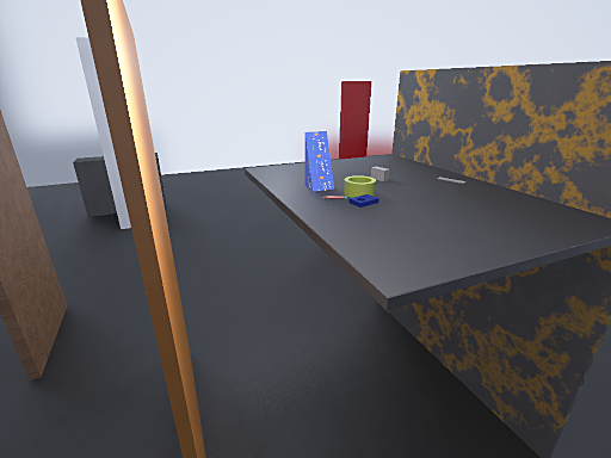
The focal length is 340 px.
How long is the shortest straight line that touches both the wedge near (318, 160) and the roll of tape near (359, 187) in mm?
45
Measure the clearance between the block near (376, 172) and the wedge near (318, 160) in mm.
194
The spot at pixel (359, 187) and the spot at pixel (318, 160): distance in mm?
190
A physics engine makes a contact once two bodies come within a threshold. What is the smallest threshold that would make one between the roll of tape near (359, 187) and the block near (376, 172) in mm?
138
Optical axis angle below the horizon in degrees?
23
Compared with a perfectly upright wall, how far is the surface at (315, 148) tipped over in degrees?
22
